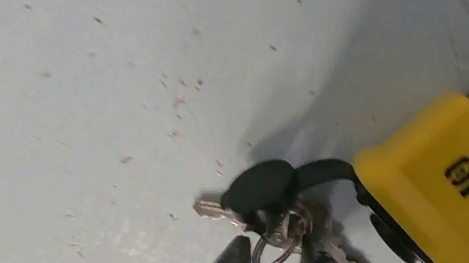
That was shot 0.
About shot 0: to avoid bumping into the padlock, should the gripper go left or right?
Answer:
Left.
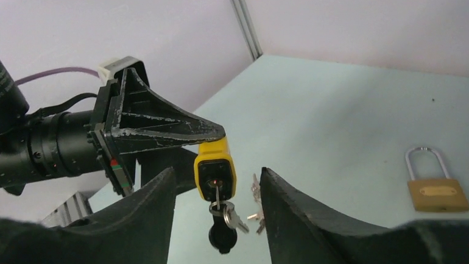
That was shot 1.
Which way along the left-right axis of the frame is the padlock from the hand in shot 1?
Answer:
Right.
